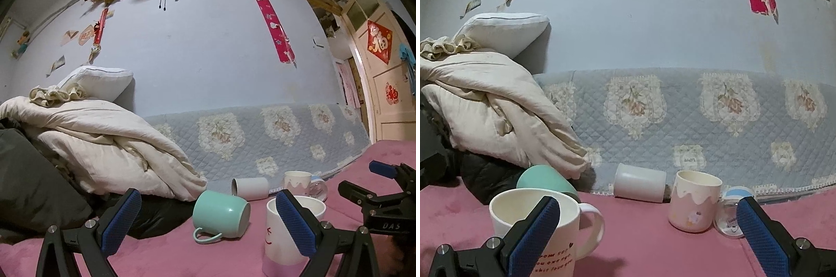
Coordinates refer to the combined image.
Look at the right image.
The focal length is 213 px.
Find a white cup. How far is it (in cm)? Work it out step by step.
Position in the image: (640, 182)
Edge pixels: (614, 179), (665, 188)
Size in the image = √((665 - 614)² + (188 - 179)²) = 52 px
Physical size ≈ 11.3 cm
Distance from the camera = focal length · physical size / size in the image = 213 · 11.3 / 52 = 46.3 cm
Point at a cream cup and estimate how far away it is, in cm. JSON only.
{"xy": [696, 202], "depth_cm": 32.0}
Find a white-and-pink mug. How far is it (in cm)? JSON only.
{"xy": [559, 272], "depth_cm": 13.2}
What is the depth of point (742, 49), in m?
0.67
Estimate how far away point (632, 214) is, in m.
0.38
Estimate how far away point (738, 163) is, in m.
0.55
